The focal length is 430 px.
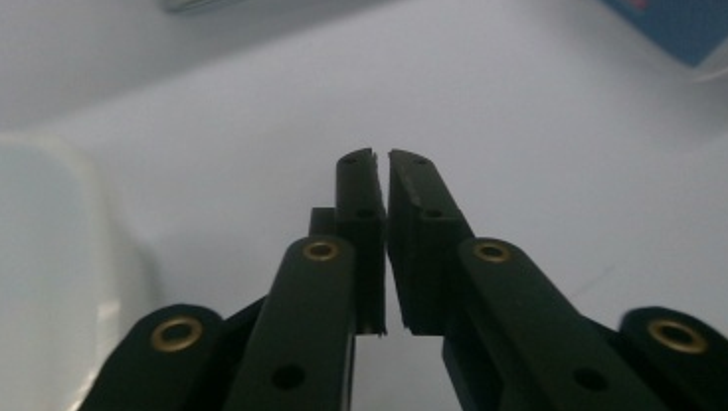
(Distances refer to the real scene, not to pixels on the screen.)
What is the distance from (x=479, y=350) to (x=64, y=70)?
0.712 feet

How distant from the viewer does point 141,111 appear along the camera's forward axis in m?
0.185

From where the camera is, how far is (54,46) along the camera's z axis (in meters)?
0.198

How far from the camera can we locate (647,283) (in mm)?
171

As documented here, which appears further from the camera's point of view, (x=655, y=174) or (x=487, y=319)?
(x=655, y=174)

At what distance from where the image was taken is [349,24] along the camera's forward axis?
8.87 inches

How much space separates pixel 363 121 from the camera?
0.195 m

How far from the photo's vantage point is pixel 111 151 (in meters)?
0.174

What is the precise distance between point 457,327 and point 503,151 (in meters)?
0.136

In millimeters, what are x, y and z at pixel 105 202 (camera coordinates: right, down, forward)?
(-100, -1, 163)

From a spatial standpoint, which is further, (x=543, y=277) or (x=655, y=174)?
(x=655, y=174)

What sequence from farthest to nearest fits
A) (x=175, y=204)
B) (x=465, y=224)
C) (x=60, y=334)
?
1. (x=175, y=204)
2. (x=60, y=334)
3. (x=465, y=224)

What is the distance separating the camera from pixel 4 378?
0.430ft

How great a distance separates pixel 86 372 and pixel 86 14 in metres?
0.175

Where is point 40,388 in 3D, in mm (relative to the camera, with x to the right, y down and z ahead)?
(-101, 57, 131)

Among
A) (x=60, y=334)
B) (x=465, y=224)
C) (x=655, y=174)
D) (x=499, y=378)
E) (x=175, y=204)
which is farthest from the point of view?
(x=655, y=174)

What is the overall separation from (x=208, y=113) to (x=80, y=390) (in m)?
0.116

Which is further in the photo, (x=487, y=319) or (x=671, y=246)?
(x=671, y=246)

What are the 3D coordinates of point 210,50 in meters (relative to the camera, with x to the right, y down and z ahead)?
(-0.075, -0.076, 0.207)

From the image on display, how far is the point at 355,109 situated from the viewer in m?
0.198

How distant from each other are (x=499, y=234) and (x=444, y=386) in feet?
0.208

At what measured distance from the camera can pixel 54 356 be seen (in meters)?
0.135

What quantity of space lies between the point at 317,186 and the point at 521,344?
12.9 cm
